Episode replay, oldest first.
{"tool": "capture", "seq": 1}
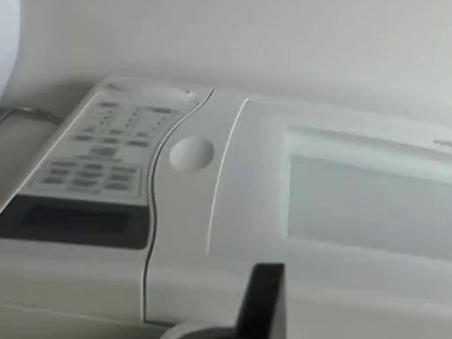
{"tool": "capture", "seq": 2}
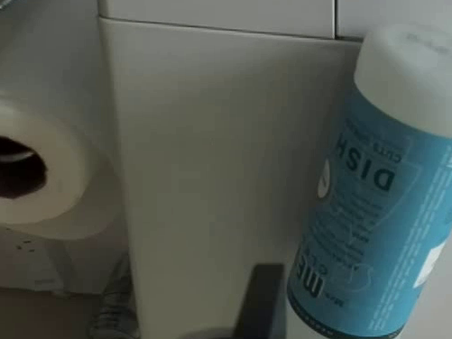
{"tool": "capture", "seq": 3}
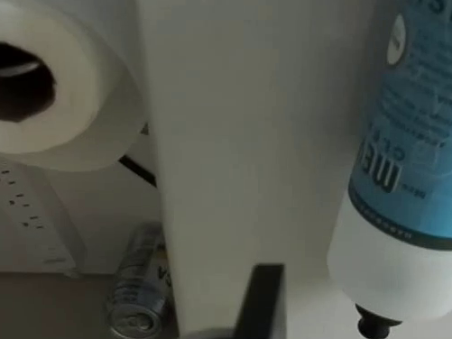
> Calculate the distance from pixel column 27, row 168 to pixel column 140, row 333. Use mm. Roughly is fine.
198 mm.
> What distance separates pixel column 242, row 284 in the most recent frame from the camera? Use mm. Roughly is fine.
348 mm.
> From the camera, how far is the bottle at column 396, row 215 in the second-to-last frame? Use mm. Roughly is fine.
252 mm.
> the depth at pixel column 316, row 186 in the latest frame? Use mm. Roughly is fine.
307 mm.
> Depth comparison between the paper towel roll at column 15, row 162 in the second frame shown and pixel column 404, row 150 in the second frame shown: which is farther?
The paper towel roll at column 15, row 162 in the second frame shown.
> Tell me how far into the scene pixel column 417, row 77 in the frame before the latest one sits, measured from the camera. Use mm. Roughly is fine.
228 mm.
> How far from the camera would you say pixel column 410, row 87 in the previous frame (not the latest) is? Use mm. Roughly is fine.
229 mm.
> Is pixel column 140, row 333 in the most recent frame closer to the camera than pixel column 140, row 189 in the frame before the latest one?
No.
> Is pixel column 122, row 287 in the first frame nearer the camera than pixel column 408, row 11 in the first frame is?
Yes.
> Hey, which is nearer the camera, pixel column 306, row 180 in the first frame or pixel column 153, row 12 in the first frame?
Pixel column 306, row 180 in the first frame.
